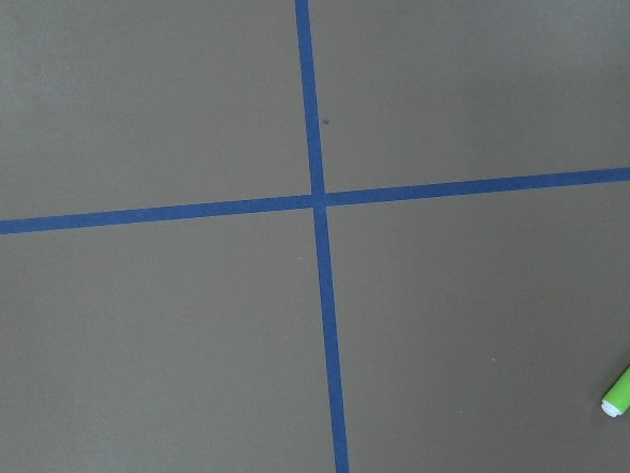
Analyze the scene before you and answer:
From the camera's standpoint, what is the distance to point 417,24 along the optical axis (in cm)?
37.7

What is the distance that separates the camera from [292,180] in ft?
1.23

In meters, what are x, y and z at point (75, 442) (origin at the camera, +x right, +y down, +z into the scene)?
(-0.178, 0.153, 0.371)

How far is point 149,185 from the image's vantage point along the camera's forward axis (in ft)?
1.23

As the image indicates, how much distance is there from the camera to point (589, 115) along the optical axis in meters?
0.37

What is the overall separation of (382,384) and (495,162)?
188 mm

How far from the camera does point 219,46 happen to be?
378mm

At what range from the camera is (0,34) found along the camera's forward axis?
38.0 cm

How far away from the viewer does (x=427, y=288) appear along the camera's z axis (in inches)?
14.64

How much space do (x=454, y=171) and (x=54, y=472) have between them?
37.4 centimetres

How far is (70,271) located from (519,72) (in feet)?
1.22

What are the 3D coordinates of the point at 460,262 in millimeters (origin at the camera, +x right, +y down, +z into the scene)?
(110, 20, 372)

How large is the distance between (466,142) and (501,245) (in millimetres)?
82

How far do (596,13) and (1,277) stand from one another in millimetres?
494

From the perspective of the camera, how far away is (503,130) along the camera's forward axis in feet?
1.23

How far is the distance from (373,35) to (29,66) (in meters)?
0.26

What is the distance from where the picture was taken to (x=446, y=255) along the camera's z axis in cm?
37.2

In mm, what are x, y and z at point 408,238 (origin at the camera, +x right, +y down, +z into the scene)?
(70, 1, 373)
